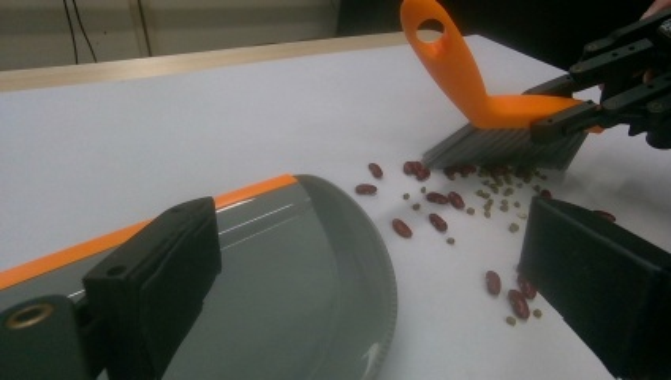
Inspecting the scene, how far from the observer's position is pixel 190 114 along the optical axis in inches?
11.72

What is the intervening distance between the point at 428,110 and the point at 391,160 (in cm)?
11.6

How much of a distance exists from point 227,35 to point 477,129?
4.792 feet

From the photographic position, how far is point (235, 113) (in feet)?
1.021

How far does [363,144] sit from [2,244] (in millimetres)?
242

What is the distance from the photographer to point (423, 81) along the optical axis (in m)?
0.432

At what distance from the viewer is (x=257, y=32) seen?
1.531 m

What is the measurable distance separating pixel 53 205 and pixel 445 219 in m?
0.249

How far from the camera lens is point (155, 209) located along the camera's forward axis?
21.1 centimetres

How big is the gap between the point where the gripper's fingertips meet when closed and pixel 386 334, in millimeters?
86

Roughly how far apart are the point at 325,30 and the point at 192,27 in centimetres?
65.4

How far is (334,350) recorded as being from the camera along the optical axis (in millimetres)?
161

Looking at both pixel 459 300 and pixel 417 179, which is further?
pixel 417 179

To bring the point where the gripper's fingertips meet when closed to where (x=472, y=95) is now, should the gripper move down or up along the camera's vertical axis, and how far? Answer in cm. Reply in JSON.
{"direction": "up", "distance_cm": 6.7}

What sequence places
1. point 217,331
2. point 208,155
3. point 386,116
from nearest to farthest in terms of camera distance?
point 217,331 < point 208,155 < point 386,116

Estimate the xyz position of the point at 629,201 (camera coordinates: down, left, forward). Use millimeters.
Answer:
(10, -252, 293)

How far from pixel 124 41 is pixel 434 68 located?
1386 mm

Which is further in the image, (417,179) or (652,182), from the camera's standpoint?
(652,182)

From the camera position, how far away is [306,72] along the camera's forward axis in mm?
401

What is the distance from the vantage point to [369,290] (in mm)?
188

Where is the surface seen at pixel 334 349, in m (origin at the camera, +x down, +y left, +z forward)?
(0.075, 0.001, 0.162)

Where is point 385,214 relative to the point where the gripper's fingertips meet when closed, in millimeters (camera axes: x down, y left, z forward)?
(9, -25, 124)

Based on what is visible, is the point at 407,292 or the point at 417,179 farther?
the point at 417,179

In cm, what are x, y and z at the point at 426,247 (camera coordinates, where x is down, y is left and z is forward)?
(3.7, -5.8, 22.0)

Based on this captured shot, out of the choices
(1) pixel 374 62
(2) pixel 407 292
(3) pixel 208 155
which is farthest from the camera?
(1) pixel 374 62

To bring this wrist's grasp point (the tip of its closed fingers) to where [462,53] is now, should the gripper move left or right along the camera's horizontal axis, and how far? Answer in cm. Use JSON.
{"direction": "right", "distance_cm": 6.3}

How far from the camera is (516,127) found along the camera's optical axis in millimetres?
244
